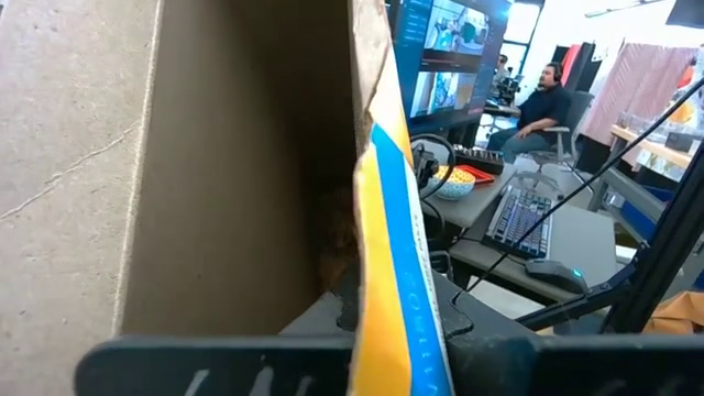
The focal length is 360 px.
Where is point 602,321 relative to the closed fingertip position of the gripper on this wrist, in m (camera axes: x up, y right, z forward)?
(-0.185, 0.411, 0.491)

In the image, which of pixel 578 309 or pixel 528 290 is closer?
pixel 578 309

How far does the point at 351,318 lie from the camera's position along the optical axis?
0.06 meters

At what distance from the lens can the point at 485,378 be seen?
50 mm

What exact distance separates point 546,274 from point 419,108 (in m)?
0.45

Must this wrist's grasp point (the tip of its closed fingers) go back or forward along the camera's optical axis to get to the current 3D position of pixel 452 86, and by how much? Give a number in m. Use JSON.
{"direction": "forward", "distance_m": 0.826}

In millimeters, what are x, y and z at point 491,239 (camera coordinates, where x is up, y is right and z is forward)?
(-83, 304, 793)

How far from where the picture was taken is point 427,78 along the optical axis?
2.715 feet

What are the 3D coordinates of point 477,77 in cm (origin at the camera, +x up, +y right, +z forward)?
(36.2, 35.8, 103.3)

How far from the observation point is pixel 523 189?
105.0cm

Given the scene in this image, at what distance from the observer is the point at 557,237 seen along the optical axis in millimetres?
833

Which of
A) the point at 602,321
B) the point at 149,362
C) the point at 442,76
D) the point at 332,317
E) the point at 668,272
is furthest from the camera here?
the point at 442,76

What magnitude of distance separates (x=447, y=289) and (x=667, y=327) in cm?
156.5

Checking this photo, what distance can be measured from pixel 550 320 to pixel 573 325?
8.23 inches

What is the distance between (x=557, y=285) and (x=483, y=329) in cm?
73.7

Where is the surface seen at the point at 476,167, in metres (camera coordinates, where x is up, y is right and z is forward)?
(0.095, 0.341, 0.996)

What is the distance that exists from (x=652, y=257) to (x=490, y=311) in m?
0.59

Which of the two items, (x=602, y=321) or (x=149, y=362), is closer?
(x=149, y=362)

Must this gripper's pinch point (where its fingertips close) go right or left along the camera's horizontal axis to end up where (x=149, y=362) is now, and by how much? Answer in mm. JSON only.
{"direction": "left", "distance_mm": 30}

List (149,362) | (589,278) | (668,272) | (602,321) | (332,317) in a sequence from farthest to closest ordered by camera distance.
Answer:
(589,278)
(602,321)
(668,272)
(332,317)
(149,362)

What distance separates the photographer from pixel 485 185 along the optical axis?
0.93 metres

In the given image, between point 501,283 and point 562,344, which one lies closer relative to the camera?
point 562,344

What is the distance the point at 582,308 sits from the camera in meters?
0.50

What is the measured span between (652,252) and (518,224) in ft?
1.15

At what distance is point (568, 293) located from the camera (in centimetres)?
66.2

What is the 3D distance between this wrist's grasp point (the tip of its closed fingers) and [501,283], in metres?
0.68

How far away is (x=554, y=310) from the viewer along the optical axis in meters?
0.51
